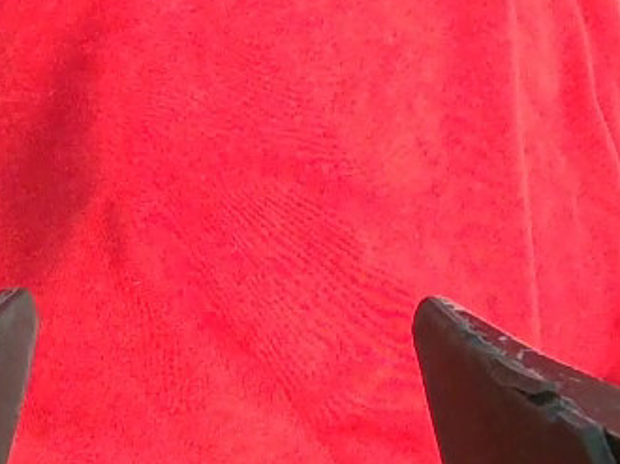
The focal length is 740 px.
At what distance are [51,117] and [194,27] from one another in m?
0.06

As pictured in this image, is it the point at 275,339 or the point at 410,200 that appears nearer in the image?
the point at 275,339

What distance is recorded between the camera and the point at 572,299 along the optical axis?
38.3cm

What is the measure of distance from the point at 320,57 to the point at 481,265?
12.8 cm

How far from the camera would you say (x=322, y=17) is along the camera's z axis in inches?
10.52

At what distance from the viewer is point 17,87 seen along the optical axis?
0.20 metres

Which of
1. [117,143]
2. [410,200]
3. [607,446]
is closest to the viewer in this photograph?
[607,446]

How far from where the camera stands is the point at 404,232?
0.31m

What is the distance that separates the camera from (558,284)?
37.4 cm

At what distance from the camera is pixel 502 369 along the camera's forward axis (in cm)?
10.7

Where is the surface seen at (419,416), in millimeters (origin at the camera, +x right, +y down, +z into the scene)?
(45, 77, 315)

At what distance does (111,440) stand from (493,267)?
0.19m

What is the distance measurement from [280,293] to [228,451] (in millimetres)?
59

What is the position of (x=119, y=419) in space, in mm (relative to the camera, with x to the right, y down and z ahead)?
(-61, 60, 228)

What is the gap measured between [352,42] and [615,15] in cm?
18.2

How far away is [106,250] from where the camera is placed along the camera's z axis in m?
0.22

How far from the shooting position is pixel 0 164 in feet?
0.64

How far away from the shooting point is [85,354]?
0.22 meters

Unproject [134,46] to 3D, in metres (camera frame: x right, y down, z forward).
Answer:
(-0.054, -0.057, 0.220)

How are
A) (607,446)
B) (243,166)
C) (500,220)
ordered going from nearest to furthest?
(607,446) < (243,166) < (500,220)

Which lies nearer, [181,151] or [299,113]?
[181,151]

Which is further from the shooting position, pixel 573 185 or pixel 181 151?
pixel 573 185
